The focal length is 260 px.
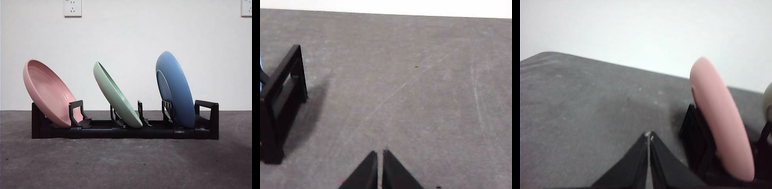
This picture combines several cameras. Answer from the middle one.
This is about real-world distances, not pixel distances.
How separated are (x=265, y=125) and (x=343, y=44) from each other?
0.309m

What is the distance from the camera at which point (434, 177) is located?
0.861ft

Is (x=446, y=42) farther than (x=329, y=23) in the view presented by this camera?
No

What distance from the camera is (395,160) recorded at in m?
0.108

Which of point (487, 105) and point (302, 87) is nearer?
point (302, 87)

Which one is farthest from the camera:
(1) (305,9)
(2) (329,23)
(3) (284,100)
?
(1) (305,9)

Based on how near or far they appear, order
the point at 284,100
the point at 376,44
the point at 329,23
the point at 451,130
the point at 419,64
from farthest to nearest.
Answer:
the point at 329,23, the point at 376,44, the point at 419,64, the point at 451,130, the point at 284,100

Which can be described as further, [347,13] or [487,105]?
[347,13]

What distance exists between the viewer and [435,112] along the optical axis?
0.351 metres

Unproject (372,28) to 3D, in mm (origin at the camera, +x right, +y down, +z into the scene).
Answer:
(-32, -150, 604)

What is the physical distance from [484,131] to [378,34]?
1.096ft

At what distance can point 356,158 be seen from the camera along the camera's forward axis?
0.277m

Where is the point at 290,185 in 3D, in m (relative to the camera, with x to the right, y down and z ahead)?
(-0.088, 0.085, 0.245)

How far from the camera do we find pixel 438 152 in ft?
0.952

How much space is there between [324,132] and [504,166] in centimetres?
19.8

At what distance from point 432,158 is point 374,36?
34.8 centimetres

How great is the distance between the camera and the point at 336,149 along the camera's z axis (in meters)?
0.286

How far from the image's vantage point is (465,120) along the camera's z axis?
0.341 meters

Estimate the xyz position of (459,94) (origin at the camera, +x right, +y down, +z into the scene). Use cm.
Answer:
(10.7, -0.1, 39.2)

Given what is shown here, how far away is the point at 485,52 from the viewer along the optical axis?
52.1 cm

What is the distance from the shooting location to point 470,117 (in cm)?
34.6

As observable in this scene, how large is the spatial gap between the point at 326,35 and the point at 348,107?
25.8 cm

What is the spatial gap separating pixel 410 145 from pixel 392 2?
480 mm
